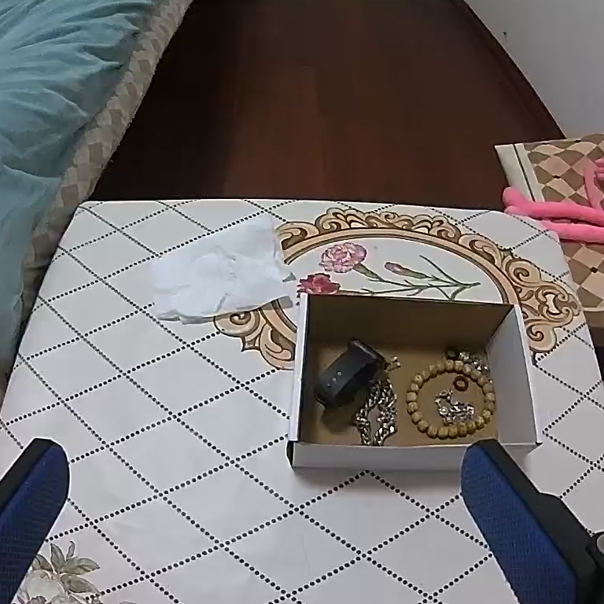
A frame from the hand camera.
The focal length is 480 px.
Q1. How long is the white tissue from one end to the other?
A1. 0.129 m or so.

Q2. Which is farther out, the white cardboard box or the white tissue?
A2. The white tissue is further.

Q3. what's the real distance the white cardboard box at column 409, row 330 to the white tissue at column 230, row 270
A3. It's about 0.176 m.

